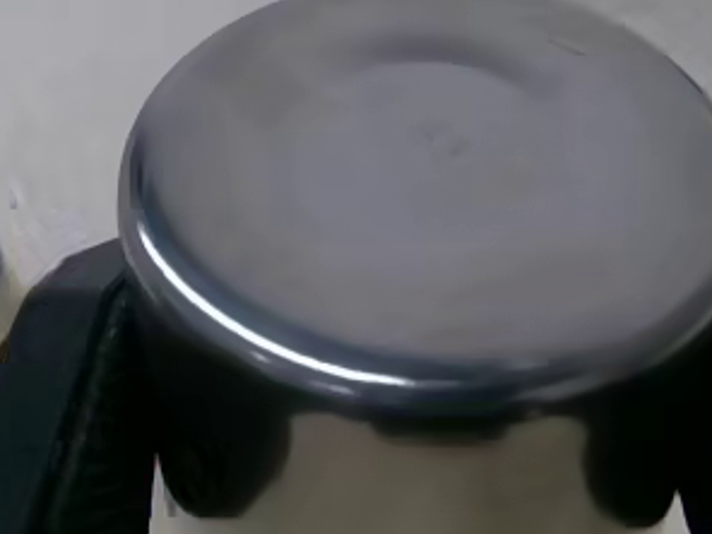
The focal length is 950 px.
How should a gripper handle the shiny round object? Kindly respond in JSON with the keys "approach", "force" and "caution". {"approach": "grasp it evenly from opposite sides", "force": "firm but moderate", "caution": "the smooth surface may be slippery and could be scratched"}
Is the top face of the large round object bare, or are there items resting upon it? Bare, with nothing on it
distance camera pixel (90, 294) 7.6cm.
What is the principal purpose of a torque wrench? A torque wrench is used to tighten fasteners to a specified torque.
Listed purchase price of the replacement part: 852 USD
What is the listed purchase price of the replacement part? The listed purchase price of the replacement part is 852 USD.
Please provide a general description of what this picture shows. The picture shows a close view of a shiny, round, silver-grey metallic object with a smooth rim, with dark parts at its left and lower edges and a pale surface behind it.
